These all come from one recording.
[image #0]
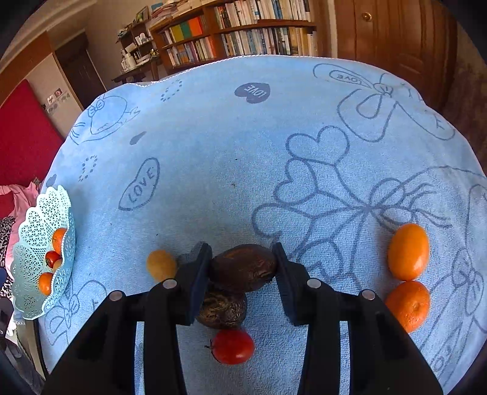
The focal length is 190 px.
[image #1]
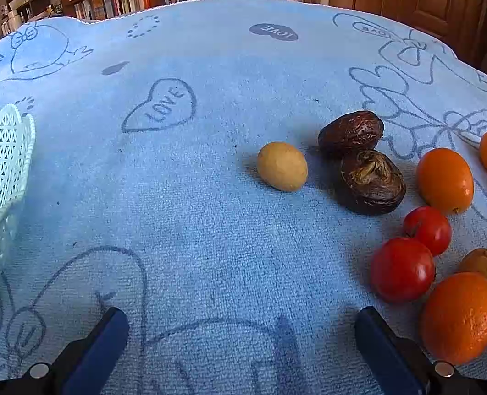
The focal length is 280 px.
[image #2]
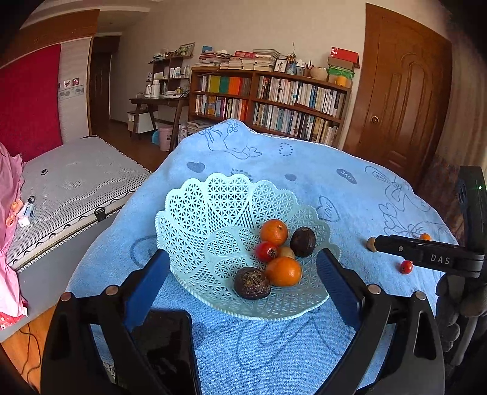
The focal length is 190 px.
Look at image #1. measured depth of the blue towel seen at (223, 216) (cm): 13.9
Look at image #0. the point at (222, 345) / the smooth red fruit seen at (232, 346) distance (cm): 0.7
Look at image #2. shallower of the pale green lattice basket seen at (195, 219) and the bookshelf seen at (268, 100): pale green lattice basket
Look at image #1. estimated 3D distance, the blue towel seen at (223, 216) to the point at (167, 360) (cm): 7.3
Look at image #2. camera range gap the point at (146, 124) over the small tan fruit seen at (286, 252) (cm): 242.6
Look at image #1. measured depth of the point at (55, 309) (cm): 10.2
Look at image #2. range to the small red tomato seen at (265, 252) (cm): 21.5
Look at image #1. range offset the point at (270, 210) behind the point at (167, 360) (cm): 5.0
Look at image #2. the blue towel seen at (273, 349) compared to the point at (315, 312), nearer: blue towel seen at (273, 349)
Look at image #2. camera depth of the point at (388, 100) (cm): 100.5
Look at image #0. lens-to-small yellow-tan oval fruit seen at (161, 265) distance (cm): 13.0
